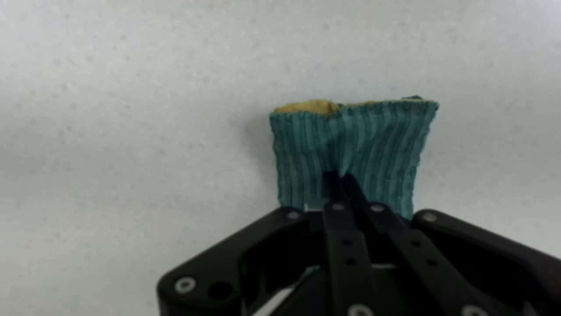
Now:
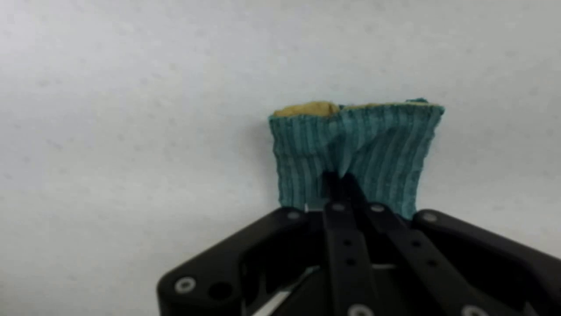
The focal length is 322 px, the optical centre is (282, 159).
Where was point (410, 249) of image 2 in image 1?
on the gripper
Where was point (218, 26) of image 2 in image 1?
[139, 36]
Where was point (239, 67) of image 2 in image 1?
[149, 77]
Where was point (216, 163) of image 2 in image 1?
[106, 158]
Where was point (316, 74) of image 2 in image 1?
[217, 105]
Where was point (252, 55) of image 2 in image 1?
[164, 70]
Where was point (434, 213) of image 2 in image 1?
on the gripper
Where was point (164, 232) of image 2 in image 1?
[37, 208]
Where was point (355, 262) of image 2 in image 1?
on the gripper
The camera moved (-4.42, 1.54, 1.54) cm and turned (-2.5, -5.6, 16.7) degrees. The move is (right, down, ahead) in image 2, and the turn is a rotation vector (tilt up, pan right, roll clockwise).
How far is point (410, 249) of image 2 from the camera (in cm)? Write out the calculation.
Match in image 1: it moves with the camera, so can't triangulate
Depth by eye ~ 9.5 cm
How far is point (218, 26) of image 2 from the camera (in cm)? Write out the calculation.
Match in image 1: (139, 36)
Lens distortion: small
Corrected for the turn = (139, 36) rotated by (2.5, 5.6, -16.7) degrees = (143, 66)
Shift in x = 143 - 218 = -75 px
Pixels from centre = 143 - 282 = -139 px
Depth = (focal length * move right - pixels from centre * move ahead) / shift = (322 * (-4.42) - (-139) * 1.54) / (-75) = (-1423.24 - (-214.06)) / (-75) = -1209.18 / (-75) = 16.1 cm
